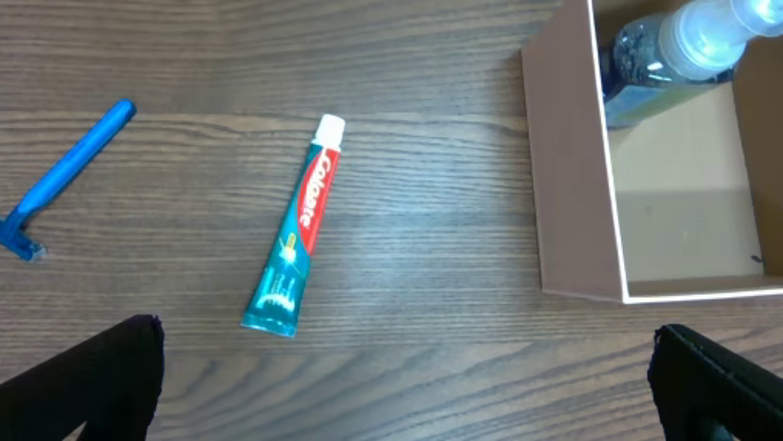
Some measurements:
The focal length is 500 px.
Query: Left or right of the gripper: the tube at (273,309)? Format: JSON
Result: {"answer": "left"}
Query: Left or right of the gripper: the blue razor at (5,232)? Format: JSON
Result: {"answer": "left"}
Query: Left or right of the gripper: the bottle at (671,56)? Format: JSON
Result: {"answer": "right"}
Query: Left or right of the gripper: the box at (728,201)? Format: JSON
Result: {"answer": "right"}
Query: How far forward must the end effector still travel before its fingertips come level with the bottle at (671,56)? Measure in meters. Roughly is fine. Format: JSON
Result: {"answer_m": 0.20}
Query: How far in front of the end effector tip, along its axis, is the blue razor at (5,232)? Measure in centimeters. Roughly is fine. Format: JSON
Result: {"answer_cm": 18}
